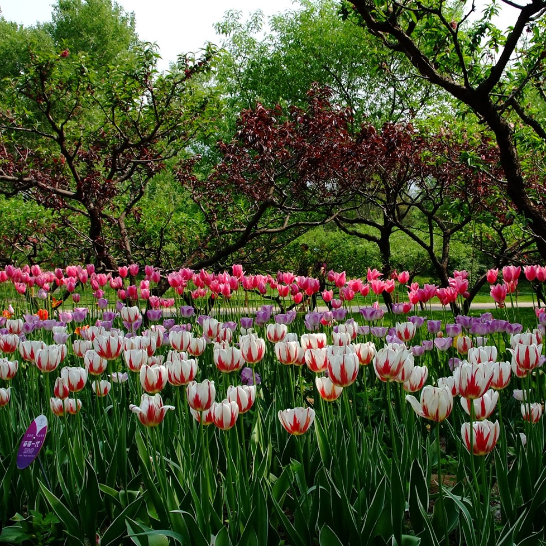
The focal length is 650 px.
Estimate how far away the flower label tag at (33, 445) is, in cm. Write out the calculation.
Endpoints: (44, 415), (19, 469)
True size: about 19.0 cm
Apparent size = sqrt((44 - 19)^2 + (469 - 415)^2) = 60 px
Distance from the camera = focal length * true size / apparent size = 650 * 19.0 / 60 = 205.8 cm
